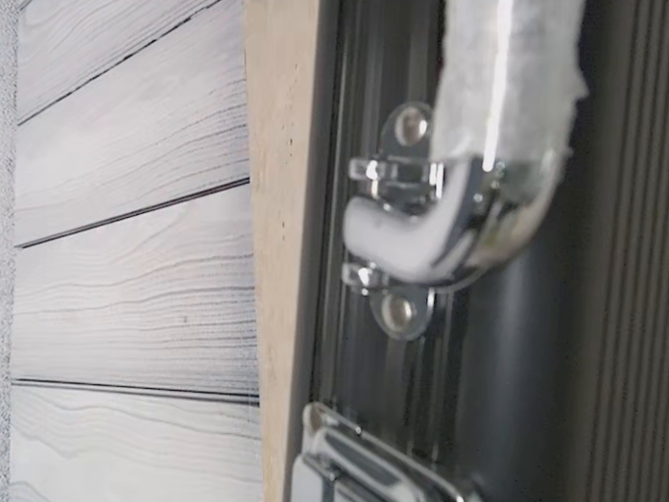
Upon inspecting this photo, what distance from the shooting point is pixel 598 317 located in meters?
0.101

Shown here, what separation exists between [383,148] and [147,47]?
673 millimetres

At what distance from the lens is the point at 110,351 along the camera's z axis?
64.4cm

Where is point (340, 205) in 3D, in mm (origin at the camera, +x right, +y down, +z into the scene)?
(1, -8, 117)

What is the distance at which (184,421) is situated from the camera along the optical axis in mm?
660

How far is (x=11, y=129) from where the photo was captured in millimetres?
642

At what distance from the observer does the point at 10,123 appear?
0.642m

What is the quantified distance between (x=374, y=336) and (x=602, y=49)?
0.054 meters

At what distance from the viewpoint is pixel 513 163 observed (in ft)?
0.265

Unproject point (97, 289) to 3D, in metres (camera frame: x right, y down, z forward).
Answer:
(-0.243, 0.036, 0.648)

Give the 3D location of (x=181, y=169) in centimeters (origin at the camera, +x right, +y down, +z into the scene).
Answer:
(-17.1, -8.5, 70.1)

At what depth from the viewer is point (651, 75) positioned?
0.110 meters

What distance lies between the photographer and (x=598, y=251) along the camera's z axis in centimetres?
9.8

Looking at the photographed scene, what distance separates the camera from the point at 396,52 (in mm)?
106
